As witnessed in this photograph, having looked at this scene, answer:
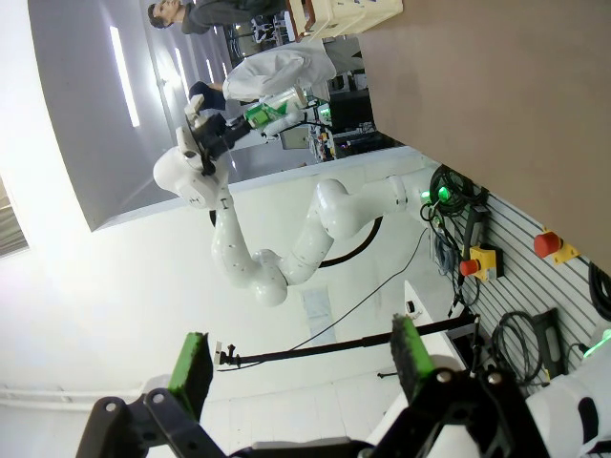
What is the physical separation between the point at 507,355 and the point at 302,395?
2.32 meters

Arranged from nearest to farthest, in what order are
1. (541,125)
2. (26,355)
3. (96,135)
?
1. (541,125)
2. (96,135)
3. (26,355)

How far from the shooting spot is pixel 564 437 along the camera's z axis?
0.823 feet

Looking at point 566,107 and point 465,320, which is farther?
point 465,320

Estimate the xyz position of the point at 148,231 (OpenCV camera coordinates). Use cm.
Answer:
(-99.1, -2.7, 200.7)

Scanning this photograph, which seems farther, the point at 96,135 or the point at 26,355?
the point at 26,355

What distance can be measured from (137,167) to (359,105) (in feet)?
6.80

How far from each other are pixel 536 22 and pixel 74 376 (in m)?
3.73

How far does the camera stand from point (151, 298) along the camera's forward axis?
220.1cm

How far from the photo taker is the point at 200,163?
0.76m

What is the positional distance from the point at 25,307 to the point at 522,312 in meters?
3.33

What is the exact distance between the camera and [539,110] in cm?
33.3

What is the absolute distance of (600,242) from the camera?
28.0 cm

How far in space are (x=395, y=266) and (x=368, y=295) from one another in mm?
280

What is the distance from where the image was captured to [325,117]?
10.042 ft

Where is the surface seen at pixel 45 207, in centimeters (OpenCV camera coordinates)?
(-180.4, -19.6, 188.3)

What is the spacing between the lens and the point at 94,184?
213.4 cm

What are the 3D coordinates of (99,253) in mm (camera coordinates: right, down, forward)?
(-1406, 121, 2047)

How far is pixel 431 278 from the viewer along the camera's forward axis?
132.4 centimetres

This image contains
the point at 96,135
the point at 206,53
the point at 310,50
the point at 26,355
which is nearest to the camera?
the point at 310,50

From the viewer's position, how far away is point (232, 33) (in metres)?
4.72

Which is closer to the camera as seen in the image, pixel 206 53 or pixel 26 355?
pixel 26 355

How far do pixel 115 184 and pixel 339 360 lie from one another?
7.510 feet
